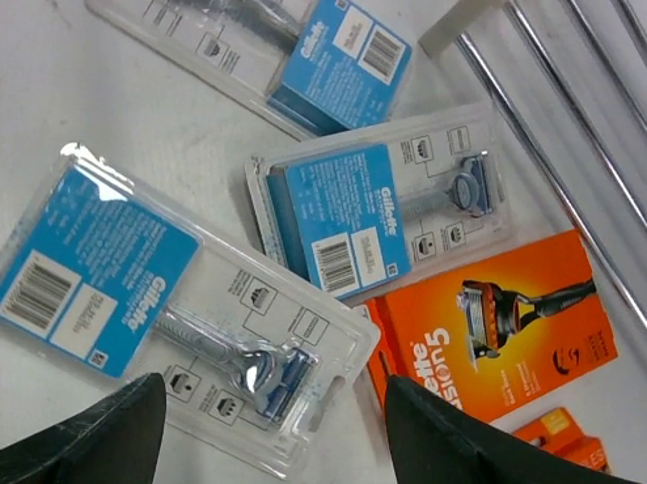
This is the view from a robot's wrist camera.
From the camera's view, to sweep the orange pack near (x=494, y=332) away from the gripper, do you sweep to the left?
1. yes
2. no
2.
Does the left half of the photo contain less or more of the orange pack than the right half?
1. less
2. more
1.
